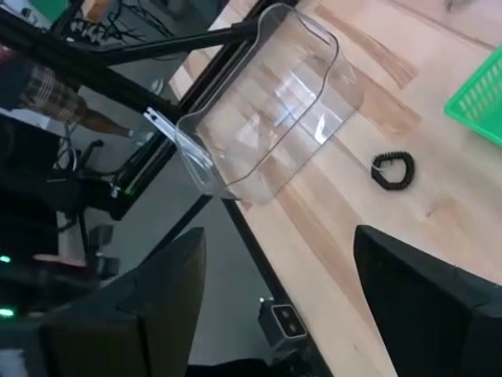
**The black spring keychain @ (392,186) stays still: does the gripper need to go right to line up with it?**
Yes

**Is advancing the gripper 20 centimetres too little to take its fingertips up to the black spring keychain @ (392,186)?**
Yes

